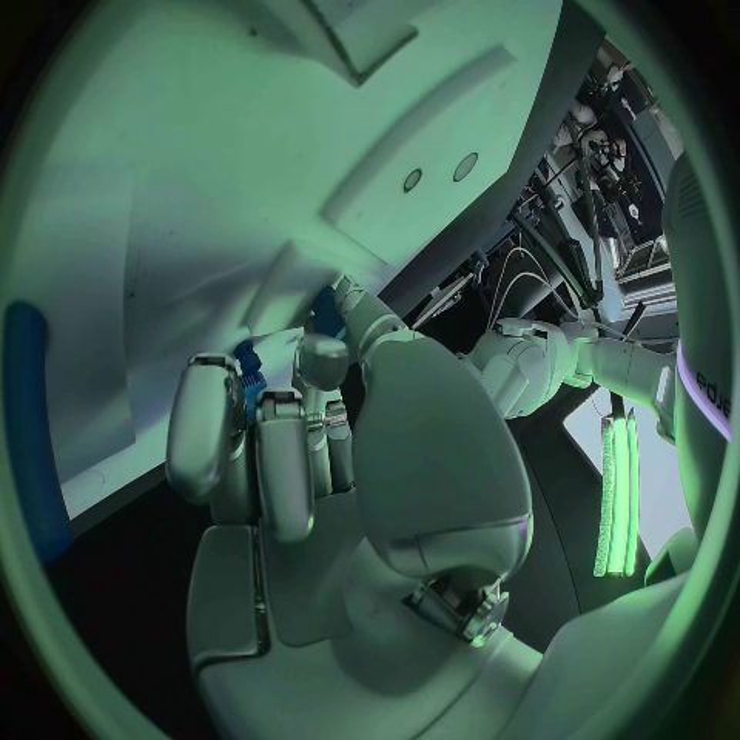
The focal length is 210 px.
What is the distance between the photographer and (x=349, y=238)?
0.11 meters

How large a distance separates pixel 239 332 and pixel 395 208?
0.352ft

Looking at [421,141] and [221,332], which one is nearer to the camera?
[421,141]

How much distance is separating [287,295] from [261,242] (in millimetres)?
33

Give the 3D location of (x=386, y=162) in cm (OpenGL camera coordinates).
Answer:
(0.9, 7.1, -7.2)

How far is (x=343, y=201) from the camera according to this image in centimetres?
8.1

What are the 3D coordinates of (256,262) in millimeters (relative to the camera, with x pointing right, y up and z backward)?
(-47, 38, -80)

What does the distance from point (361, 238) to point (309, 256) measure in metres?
0.03

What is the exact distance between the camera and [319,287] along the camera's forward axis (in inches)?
4.87

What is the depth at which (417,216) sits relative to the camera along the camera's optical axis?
13.0 centimetres

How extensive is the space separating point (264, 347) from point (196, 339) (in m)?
0.07

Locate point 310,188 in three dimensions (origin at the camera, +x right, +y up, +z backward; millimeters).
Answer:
(-21, 57, -69)

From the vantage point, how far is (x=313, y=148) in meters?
0.06

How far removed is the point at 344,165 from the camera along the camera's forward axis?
0.07 m

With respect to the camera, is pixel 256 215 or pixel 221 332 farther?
pixel 221 332

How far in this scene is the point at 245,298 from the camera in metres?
0.09

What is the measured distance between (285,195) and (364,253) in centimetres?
8.1

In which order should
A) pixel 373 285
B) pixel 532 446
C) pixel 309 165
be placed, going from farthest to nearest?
pixel 532 446 → pixel 373 285 → pixel 309 165

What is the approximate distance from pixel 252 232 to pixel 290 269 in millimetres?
26

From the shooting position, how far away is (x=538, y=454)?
1.62 metres

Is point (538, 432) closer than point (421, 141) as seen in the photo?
No

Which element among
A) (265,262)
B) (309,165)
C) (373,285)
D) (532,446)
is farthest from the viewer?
(532,446)

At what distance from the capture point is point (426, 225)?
155 mm
